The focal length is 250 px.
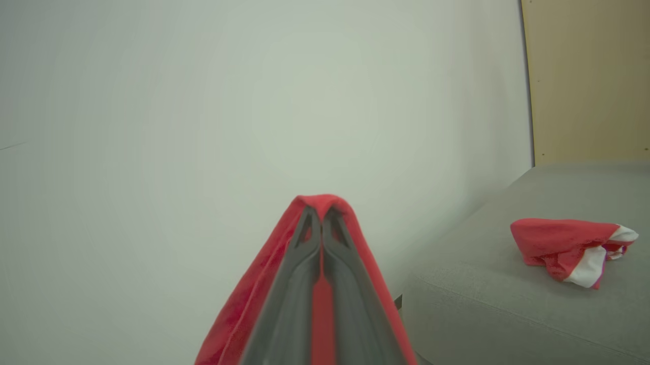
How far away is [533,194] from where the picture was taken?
0.802m

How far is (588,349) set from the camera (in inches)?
13.56

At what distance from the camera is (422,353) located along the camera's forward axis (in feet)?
1.925

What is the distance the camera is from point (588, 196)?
2.249 feet

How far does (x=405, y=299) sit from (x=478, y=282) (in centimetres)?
18.0

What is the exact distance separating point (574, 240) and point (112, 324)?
2.900ft

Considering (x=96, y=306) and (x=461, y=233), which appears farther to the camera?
(x=461, y=233)

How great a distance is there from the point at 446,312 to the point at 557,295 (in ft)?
0.660

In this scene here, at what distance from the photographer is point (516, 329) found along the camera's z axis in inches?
16.65

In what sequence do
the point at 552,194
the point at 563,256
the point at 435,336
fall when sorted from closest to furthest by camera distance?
the point at 563,256, the point at 435,336, the point at 552,194

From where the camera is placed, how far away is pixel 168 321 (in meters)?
0.521

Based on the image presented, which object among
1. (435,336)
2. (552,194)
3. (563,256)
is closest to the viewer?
(563,256)

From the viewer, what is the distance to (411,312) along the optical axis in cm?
60.3

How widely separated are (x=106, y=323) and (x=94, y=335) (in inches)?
1.34

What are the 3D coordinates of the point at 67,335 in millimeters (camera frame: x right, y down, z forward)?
(-488, 269, 427)

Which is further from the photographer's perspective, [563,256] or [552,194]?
[552,194]

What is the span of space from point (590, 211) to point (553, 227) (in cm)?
32.4

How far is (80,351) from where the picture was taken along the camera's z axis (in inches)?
17.31

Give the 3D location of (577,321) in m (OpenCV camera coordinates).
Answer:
(0.408, 0.210, 0.374)

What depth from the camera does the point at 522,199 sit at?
785mm

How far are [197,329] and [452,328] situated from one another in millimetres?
573

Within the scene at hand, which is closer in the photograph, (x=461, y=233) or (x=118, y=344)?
(x=118, y=344)

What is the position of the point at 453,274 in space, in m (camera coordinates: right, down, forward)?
(0.292, 0.187, 0.559)
